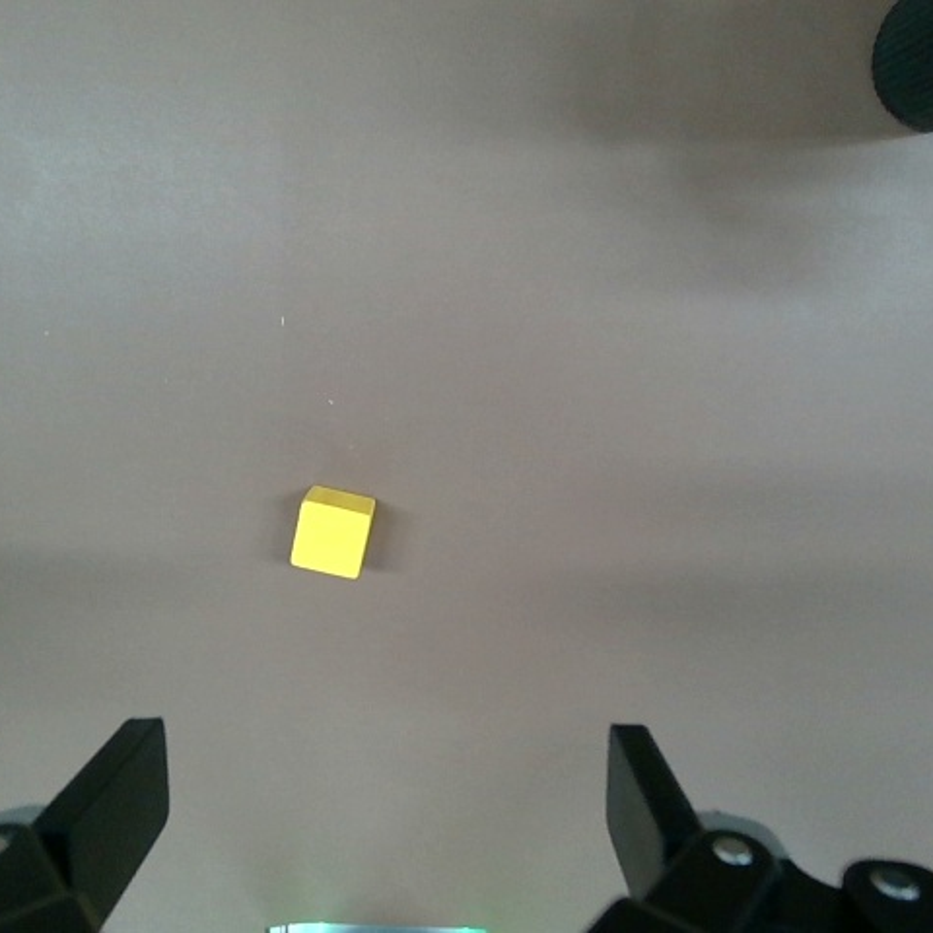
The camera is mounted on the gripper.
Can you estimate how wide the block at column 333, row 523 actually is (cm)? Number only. 4.8
